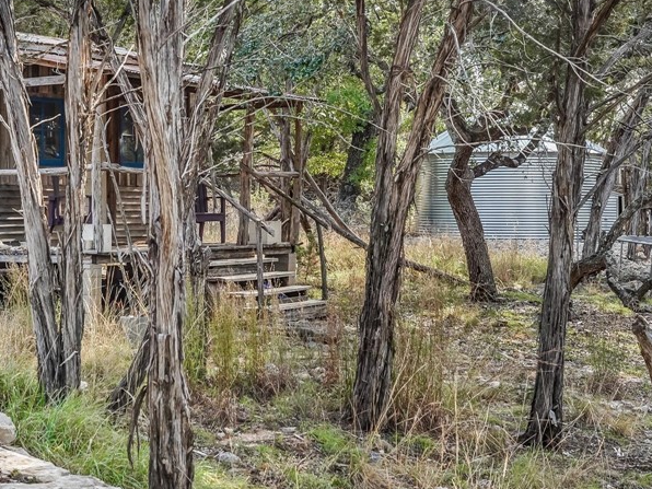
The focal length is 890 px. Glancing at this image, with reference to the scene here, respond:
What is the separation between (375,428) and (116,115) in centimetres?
870

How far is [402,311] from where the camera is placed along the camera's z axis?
374 inches

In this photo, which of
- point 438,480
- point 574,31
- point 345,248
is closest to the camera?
point 438,480

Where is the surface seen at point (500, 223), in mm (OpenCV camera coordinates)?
(4728, -584, 24768)

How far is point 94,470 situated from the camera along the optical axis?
14.3ft

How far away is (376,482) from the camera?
5278mm

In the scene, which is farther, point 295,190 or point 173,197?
point 295,190

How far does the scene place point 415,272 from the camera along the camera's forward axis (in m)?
13.9

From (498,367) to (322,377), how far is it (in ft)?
6.66

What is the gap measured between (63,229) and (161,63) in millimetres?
2298

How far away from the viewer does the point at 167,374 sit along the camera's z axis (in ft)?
10.8

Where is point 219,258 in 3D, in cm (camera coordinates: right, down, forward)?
(-142, 19, 1184)

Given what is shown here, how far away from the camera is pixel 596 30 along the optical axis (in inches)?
238

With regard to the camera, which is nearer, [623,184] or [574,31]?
[574,31]

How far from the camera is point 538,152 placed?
610 centimetres

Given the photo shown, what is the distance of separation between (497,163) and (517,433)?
642 centimetres

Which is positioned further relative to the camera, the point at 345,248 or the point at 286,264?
the point at 345,248

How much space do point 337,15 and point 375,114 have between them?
120 cm

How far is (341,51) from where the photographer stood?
10520mm

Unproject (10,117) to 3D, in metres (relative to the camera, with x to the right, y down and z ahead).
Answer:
(-1.82, -0.73, 5.01)

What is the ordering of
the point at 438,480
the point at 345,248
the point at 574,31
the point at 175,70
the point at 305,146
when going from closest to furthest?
the point at 175,70 < the point at 438,480 < the point at 574,31 < the point at 305,146 < the point at 345,248

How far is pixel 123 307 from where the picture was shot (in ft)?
32.1

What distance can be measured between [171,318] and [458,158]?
9.90 m
